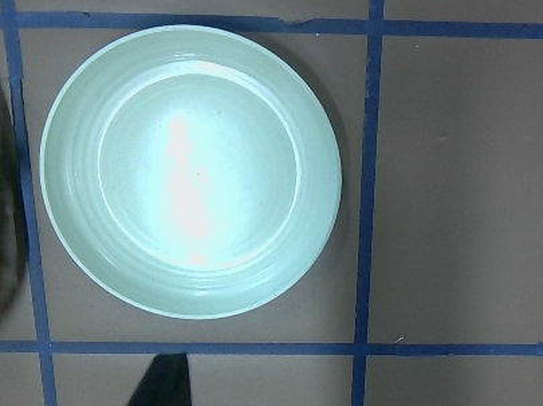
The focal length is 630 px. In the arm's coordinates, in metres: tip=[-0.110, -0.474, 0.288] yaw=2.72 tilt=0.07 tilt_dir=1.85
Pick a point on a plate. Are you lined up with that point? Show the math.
Plate: pixel (189, 160)
Going straight down, the gripper lands at: (339, 165)
Gap right in the picture ≈ -0.101 m
Gap up in the picture ≈ 0.004 m
Picture right, in the arm's axes = (cos(yaw), sin(yaw)) = (cos(2.72), sin(2.72)) = (-0.912, 0.409)
Picture up, in the arm's axes = (-sin(yaw), cos(yaw)) = (-0.409, -0.912)
Move = gap right × picture right + gap up × picture up = -0.101 × (-0.912, 0.409) + 0.004 × (-0.409, -0.912) = (0.090, -0.045) m
Target = tip + move = (-0.110, -0.474) + (0.090, -0.045) = (-0.020, -0.519) m
Distance to move = √(0.090² + (-0.045)²) = 0.101 m
Lined up (within 0.02 m)? 0.101 ≥ 0.02, so no
